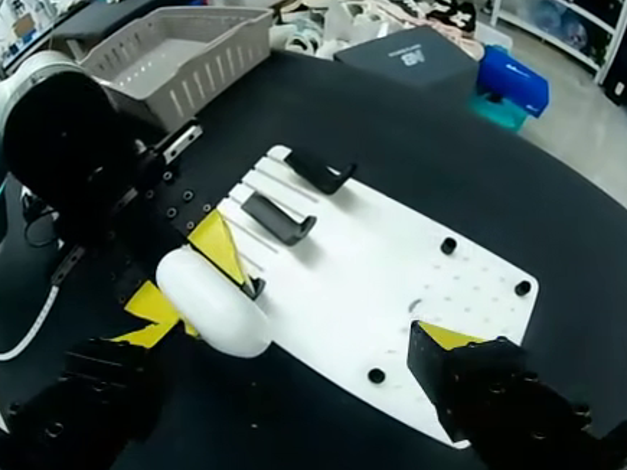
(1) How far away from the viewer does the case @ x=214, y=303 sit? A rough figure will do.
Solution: Around 10cm.
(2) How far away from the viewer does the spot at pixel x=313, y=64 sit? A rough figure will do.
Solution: Around 40cm.
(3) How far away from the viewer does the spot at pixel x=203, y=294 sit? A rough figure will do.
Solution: Around 10cm.
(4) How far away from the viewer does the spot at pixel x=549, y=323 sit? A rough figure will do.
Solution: Around 21cm.
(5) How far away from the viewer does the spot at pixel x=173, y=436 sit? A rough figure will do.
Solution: Around 19cm.
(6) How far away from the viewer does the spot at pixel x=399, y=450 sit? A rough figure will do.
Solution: Around 18cm.
